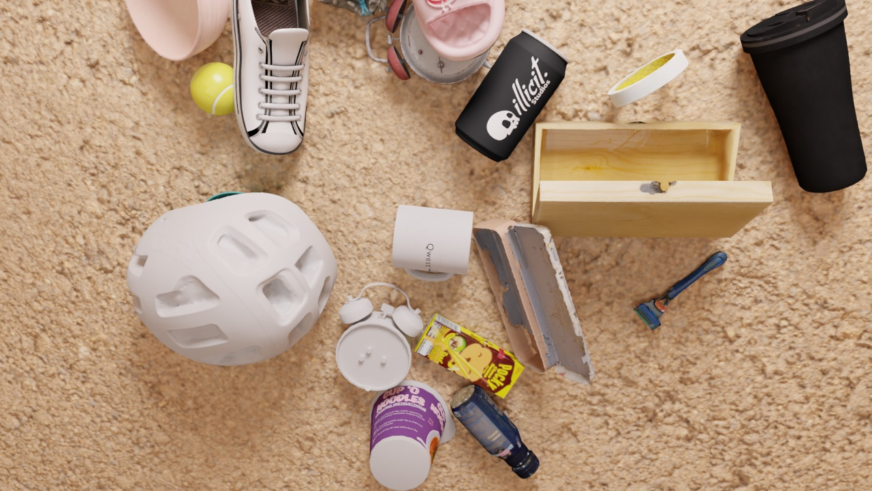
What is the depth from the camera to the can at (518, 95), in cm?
76.3
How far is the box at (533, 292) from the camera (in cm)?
80.7
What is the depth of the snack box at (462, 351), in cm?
89.9
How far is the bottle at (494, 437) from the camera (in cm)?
91.6
